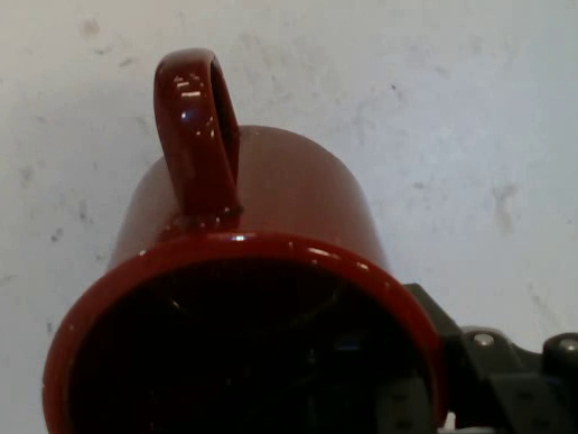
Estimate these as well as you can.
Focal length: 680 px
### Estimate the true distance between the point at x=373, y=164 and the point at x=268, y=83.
0.061m

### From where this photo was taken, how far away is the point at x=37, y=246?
0.313m

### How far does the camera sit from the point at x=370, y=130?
0.297m

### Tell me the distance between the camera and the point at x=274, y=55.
0.309m

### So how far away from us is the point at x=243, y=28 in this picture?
0.313m

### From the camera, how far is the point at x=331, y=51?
0.305m

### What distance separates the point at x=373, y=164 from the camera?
0.294m

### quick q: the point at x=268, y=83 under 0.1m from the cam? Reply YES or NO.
NO

